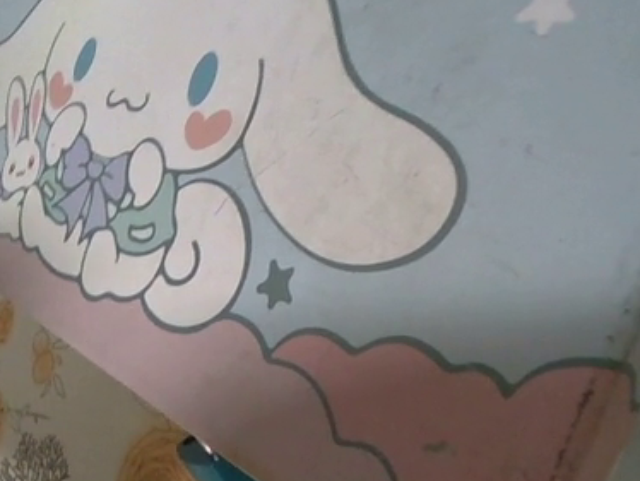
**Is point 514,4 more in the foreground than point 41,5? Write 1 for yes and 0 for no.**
1

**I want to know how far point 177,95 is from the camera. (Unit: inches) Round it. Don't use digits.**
Four inches

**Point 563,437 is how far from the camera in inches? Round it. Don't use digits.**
Two inches

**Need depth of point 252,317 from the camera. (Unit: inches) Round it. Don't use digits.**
Three inches

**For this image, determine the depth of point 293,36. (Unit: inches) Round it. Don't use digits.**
Four inches

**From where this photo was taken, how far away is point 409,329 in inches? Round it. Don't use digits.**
Three inches

